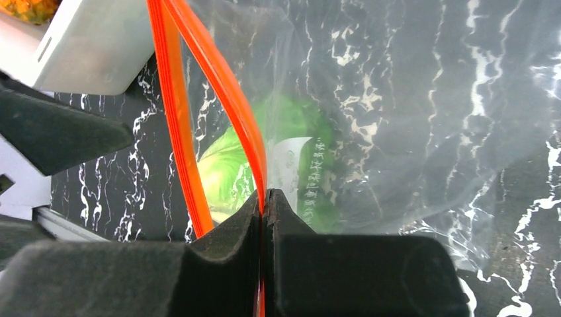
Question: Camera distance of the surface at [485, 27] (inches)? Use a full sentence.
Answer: The z-distance from the camera to the surface at [485, 27] is 10.0 inches.

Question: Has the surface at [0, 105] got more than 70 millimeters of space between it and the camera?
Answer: yes

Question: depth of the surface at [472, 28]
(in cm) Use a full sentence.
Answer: The range from the camera to the surface at [472, 28] is 25.9 centimeters.

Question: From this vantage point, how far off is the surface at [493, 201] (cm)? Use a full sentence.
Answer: Measured from the camera, the surface at [493, 201] is 25.8 centimeters away.

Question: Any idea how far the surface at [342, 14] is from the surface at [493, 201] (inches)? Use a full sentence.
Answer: The estimated distance from the surface at [493, 201] to the surface at [342, 14] is 9.4 inches.

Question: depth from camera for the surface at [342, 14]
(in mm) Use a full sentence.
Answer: The camera is separated from the surface at [342, 14] by 309 millimeters.

